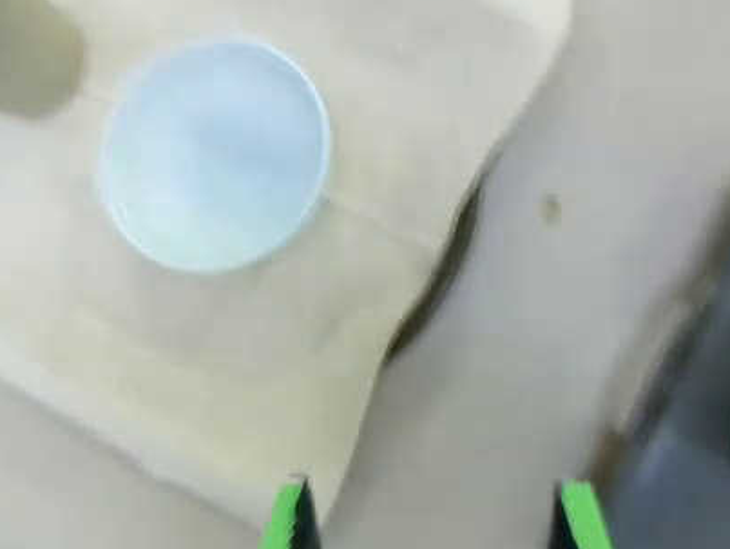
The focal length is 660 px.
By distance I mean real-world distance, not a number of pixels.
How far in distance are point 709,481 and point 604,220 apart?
157 mm

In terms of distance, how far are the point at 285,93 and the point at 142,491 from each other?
0.248m

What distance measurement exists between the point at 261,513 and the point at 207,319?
0.114m

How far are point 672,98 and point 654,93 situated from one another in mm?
11

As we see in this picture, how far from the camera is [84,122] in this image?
367 mm

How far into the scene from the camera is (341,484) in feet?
1.130

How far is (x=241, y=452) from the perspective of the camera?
34.7 centimetres

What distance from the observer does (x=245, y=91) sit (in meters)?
0.347

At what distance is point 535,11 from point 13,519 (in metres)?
0.456

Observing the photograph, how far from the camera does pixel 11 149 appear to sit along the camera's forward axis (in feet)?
1.227

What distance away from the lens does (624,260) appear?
0.324 metres

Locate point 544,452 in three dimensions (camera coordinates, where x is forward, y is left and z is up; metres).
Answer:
(0.330, -0.094, -0.093)

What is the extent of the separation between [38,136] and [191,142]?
109 mm

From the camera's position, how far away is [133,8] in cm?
36.3

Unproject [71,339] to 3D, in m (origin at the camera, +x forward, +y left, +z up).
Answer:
(0.370, 0.177, -0.036)

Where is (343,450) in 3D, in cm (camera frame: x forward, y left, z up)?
(34.1, 1.2, -9.3)

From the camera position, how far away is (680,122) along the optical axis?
1.042 feet

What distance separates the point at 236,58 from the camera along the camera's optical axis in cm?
34.7
